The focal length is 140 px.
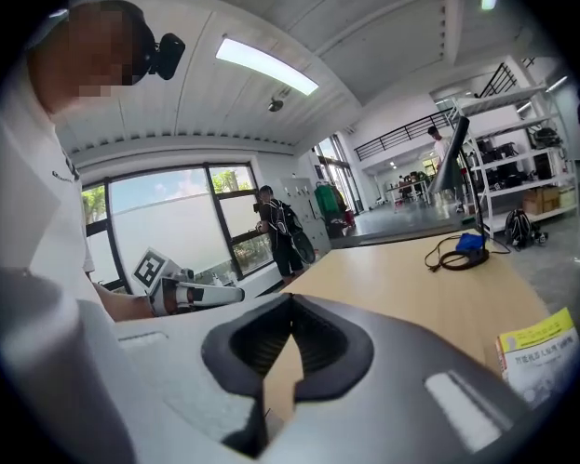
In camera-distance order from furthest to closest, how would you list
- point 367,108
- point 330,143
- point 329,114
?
point 330,143, point 329,114, point 367,108

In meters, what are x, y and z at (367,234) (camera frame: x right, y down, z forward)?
(1.468, 0.062, 2.495)

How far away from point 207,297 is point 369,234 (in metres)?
2.815

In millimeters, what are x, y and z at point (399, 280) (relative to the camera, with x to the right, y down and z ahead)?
(384, 174, 411)

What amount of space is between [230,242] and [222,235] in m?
0.153

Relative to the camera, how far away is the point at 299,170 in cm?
301.7

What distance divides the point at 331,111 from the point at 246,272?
3.083 metres

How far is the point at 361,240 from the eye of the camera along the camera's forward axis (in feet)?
8.411

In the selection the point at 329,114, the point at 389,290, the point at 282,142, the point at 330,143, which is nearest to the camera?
the point at 389,290

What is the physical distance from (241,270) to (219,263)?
1.192ft

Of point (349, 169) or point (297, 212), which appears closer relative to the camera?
point (297, 212)

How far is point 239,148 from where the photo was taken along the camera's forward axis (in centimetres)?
204.3

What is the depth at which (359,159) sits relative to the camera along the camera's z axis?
4.155 meters

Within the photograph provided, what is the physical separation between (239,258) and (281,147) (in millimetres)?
2316

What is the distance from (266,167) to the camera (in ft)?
7.924

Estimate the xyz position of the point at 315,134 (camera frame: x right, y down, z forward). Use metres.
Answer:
(0.491, -1.910, 2.397)

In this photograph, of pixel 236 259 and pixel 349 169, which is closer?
pixel 236 259

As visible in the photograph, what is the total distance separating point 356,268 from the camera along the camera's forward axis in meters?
0.642

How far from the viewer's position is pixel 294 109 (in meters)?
1.692

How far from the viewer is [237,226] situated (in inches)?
87.43

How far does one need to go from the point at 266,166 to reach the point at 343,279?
7.878 feet

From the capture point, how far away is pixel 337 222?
3.187 m

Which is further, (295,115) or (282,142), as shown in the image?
(282,142)
